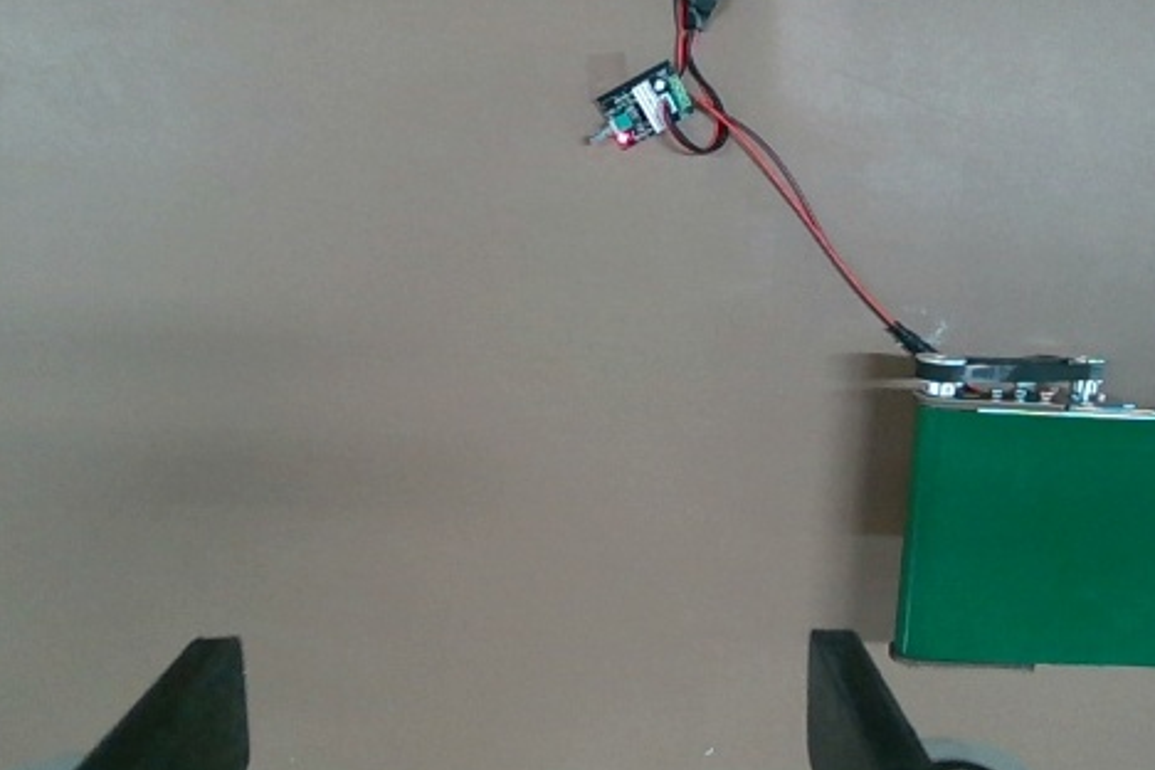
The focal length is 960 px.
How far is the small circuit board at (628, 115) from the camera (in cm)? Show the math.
Real size ≈ 6.0 cm
Endpoints: (593, 135), (681, 86)
Apparent size = sqrt((681 - 593)^2 + (135 - 86)^2) = 101 px
Distance = focal length * real size / apparent size = 960 * 6.0 / 101 = 57.0 cm
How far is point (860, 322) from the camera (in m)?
0.596
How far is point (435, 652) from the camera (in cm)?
61.3
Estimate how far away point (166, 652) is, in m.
0.607
